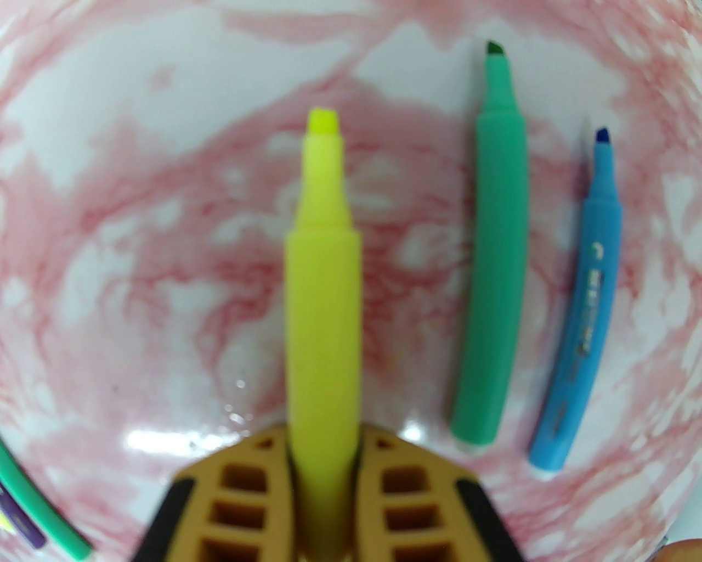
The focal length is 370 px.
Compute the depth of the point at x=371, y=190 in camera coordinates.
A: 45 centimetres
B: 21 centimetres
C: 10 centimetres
C

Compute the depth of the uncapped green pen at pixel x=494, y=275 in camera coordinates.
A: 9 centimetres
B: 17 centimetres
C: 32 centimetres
A

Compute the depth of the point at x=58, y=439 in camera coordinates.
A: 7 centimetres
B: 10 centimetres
B

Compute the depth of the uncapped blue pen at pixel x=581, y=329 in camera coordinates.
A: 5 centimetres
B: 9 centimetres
B

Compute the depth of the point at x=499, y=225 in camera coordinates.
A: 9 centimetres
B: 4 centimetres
A

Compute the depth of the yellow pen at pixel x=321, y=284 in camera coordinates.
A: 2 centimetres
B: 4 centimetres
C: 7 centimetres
C

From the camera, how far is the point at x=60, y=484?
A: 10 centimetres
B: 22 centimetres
A

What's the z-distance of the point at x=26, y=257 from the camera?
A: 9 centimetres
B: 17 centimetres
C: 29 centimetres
A

